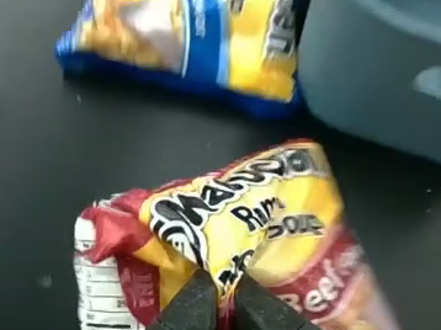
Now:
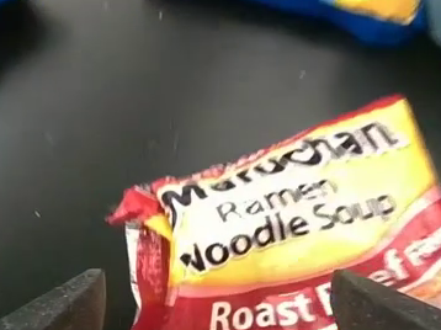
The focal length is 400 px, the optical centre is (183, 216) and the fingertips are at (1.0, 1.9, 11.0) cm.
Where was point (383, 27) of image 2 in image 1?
[270, 105]
